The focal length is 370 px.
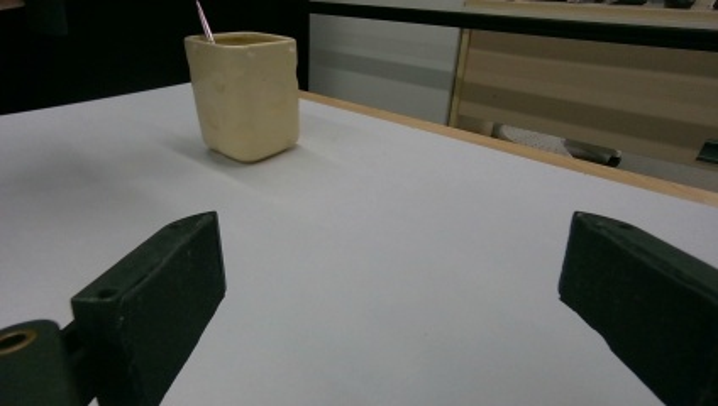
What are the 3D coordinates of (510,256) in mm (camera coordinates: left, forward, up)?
(-103, 249, -36)

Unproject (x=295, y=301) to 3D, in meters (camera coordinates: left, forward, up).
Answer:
(0.035, 0.206, -0.056)

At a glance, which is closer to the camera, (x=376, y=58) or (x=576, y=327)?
(x=576, y=327)

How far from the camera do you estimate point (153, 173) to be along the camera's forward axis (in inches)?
13.27

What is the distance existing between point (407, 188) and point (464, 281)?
12.1 centimetres

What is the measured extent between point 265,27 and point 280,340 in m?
1.339

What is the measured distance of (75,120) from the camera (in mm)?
455

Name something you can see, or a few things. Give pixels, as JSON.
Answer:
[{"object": "thin red-and-white striped stick", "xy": [204, 22]}]

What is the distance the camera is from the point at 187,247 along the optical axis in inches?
2.92

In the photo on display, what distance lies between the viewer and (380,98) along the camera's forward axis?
1.667m

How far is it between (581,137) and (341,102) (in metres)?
1.083

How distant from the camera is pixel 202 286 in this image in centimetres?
8.0

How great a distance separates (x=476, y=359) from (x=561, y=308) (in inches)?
2.63

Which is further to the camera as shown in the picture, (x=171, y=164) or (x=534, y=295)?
(x=171, y=164)

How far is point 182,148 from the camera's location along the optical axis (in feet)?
1.282

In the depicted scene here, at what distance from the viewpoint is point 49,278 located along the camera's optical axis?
216 millimetres

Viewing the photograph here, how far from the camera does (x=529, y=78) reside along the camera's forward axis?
1318 mm

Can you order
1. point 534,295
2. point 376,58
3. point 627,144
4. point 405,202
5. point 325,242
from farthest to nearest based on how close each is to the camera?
point 376,58 → point 627,144 → point 405,202 → point 325,242 → point 534,295
